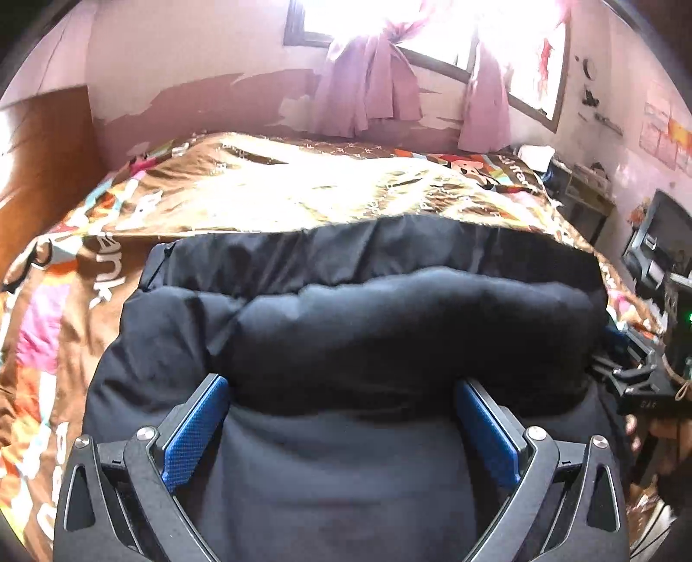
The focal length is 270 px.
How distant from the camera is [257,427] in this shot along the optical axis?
0.336 ft

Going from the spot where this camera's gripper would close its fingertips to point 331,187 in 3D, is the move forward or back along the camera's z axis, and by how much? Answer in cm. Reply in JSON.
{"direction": "forward", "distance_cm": 32.3}

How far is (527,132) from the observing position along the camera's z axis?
1.08 metres

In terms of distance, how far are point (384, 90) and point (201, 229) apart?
3.184 ft

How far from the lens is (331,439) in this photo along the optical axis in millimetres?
101

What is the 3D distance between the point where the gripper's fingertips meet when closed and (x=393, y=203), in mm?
405

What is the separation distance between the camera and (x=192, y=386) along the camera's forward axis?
11.5cm

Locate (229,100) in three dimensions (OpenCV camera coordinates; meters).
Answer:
(-0.445, -0.795, 0.764)

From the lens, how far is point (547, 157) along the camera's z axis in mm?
992

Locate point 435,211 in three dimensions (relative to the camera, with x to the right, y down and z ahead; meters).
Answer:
(0.180, -0.171, 0.466)

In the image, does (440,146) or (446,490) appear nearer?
(446,490)

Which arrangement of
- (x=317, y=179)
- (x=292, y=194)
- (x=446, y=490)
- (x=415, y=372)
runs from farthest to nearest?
1. (x=317, y=179)
2. (x=292, y=194)
3. (x=415, y=372)
4. (x=446, y=490)

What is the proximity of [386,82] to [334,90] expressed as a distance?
220 millimetres

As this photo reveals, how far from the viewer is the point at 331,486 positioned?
0.08 m

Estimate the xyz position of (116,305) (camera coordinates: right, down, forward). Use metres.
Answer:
(-0.286, 0.005, 0.249)

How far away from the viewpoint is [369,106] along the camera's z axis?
84.4 cm

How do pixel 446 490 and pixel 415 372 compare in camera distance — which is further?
pixel 415 372

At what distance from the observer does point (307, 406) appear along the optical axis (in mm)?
110

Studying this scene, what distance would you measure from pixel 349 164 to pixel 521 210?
2.231ft

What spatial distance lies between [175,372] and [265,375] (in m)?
0.05

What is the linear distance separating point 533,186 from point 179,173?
138.5 cm

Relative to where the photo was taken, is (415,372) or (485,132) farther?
(485,132)

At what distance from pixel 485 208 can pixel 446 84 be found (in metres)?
0.95

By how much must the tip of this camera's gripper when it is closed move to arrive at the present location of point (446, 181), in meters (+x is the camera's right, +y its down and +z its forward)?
(0.230, -0.295, 0.376)

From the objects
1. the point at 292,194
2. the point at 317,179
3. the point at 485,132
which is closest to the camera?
the point at 292,194

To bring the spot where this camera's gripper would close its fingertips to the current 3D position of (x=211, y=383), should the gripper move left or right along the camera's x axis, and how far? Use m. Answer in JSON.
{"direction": "left", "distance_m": 0.054}

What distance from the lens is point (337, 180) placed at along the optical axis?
474 millimetres
